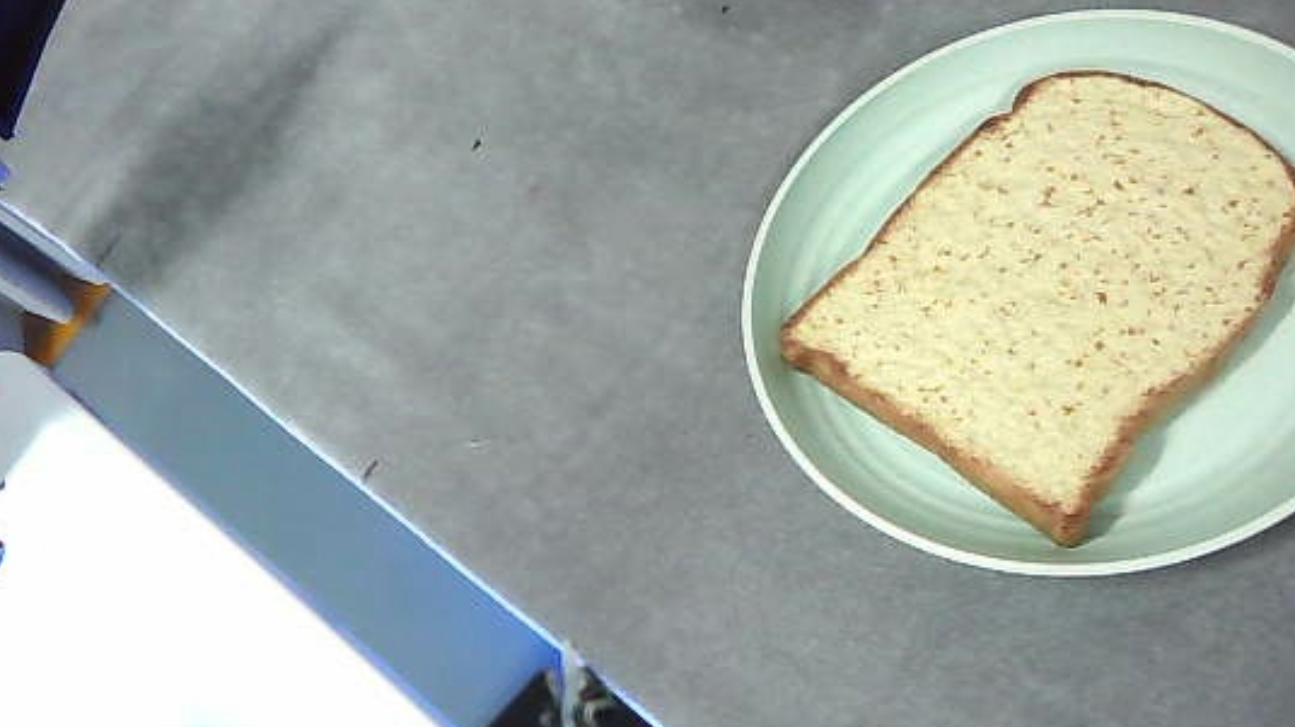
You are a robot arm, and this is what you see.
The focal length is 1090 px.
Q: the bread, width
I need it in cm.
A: approximately 14.1 centimeters
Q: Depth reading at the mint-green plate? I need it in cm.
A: approximately 32.6 centimeters
